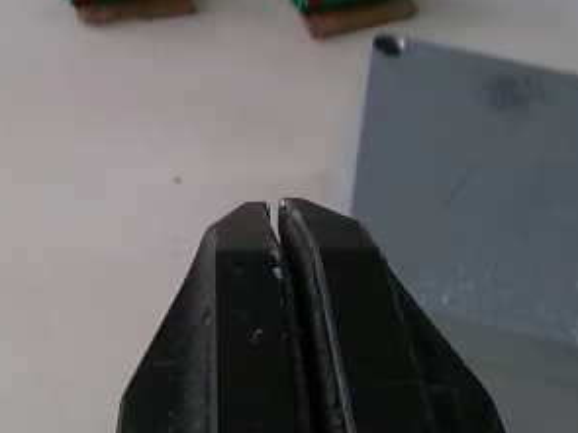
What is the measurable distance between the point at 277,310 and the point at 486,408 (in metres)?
0.019

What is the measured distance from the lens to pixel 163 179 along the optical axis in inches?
9.02

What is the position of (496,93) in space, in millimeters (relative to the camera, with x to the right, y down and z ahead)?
(49, -30, 189)

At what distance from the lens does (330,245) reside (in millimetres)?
79

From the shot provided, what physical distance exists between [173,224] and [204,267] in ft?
0.480

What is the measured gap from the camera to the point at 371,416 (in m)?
0.063

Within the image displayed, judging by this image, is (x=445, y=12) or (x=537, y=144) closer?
(x=537, y=144)

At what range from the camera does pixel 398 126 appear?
176mm

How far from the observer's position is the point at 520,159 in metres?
0.179

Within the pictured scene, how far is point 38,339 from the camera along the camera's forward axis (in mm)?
196

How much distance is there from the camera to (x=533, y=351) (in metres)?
0.159

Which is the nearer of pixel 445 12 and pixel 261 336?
pixel 261 336

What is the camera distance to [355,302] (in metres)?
0.072

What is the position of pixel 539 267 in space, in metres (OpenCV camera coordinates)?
(0.050, 0.010, 0.163)

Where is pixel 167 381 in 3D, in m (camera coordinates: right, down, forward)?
(-0.010, 0.014, 0.066)

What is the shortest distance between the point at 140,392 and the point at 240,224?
2.5 centimetres

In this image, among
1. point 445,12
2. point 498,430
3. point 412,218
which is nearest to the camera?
point 498,430

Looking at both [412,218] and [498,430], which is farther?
[412,218]

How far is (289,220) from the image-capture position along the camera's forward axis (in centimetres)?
8.8

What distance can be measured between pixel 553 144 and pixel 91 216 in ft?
0.405

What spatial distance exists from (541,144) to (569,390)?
0.054m

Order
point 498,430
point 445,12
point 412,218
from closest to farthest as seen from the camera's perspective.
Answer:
point 498,430 → point 412,218 → point 445,12

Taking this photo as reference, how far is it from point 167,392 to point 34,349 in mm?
142
